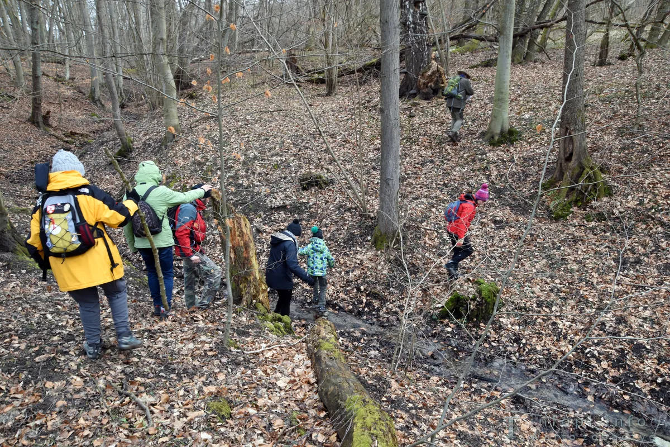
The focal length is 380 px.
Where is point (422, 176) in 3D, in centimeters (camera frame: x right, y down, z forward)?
(241, -129, 1037)

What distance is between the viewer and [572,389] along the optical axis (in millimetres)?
5227

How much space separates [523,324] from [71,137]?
19.5 metres

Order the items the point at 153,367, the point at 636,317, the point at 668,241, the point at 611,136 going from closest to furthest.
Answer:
the point at 153,367
the point at 636,317
the point at 668,241
the point at 611,136

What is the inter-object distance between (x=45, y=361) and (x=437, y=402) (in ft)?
14.0

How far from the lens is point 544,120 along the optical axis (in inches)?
425

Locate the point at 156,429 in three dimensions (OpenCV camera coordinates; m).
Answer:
(-1.48, 1.71, 3.13)

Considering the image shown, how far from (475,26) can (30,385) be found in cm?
2202

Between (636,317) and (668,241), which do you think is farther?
(668,241)

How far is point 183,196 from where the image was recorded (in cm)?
484

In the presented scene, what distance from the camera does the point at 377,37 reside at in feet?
40.2

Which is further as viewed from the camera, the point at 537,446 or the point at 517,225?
the point at 517,225

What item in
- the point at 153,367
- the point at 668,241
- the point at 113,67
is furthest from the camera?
the point at 113,67

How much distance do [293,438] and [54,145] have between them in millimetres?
17325

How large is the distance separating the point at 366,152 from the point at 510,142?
412 centimetres

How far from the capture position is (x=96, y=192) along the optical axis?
3.49 m

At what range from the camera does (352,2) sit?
52.9ft

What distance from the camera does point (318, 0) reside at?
14.3 meters

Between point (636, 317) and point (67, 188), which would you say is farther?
point (636, 317)

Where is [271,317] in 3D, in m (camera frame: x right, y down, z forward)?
(-1.03, 1.51, 6.06)

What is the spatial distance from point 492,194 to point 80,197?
863cm

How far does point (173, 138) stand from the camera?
13211 mm

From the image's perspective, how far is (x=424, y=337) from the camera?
20.6ft
